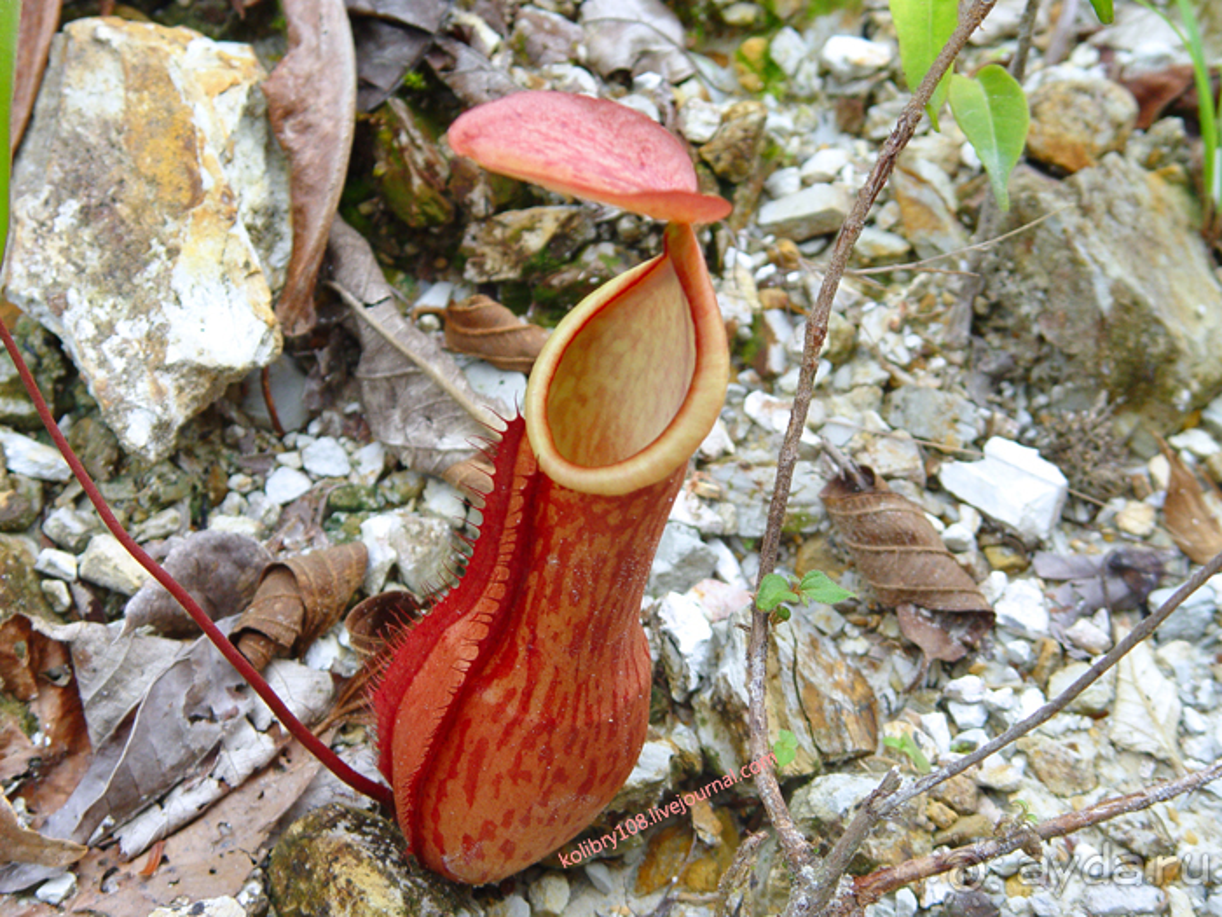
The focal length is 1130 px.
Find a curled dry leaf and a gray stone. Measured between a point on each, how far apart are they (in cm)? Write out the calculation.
Curled dry leaf: pixel (402, 379), depth ≈ 20.3 cm
Gray stone: pixel (151, 219), depth ≈ 18.5 cm
Offset in the image plane ≈ 4.5 cm
Depth offset = 20.3 − 18.5 = 1.8 cm
Distance = √(offset in the image plane² + depth offset²) = √(4.5² + 1.8²) = 4.8 cm
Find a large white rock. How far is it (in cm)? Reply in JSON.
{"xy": [1011, 486], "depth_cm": 20.4}
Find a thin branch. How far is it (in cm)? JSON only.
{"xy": [959, 250], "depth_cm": 18.1}
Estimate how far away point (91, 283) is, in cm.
18.1
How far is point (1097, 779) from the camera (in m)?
0.174
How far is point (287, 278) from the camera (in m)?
0.198
